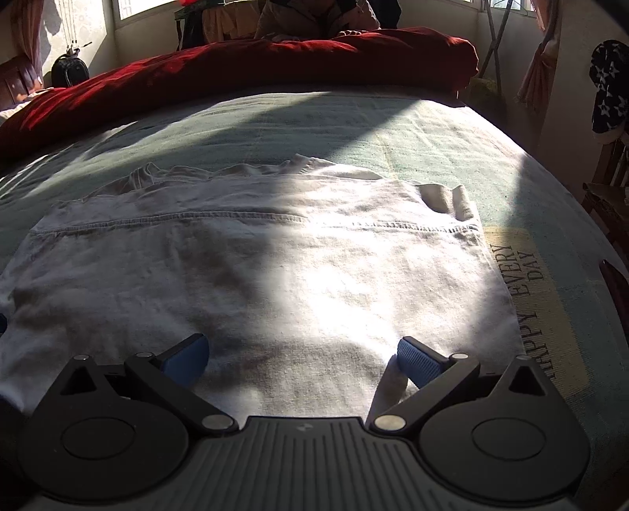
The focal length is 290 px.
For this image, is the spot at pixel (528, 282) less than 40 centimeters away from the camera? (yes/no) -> yes
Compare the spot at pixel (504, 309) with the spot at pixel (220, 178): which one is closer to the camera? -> spot at pixel (504, 309)
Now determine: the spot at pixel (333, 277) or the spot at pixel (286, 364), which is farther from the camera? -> spot at pixel (333, 277)
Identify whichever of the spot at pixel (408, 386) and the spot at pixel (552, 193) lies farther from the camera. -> spot at pixel (552, 193)
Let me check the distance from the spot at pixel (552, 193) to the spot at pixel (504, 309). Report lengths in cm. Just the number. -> 27.8
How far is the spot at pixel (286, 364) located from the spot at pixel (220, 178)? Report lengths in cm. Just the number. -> 18.9
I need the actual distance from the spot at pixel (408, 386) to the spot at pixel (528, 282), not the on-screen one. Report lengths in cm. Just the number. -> 13.9
